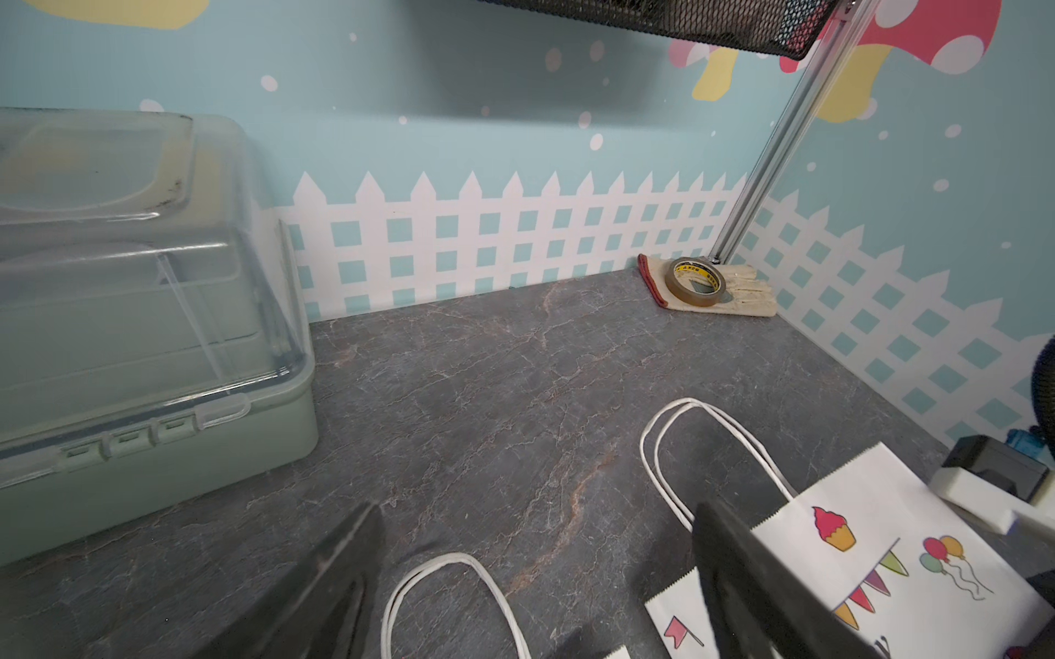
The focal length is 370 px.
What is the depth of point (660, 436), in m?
0.413
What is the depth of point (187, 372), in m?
0.216
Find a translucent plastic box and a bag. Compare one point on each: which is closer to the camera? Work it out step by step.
Translucent plastic box: pixel (159, 362), depth ~ 20.6 cm
Bag: pixel (873, 543), depth ~ 24.6 cm
Compare the depths: 20.6 < 24.6
Answer: translucent plastic box
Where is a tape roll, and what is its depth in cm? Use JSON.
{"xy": [694, 280], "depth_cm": 65.1}
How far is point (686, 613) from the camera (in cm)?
27.4
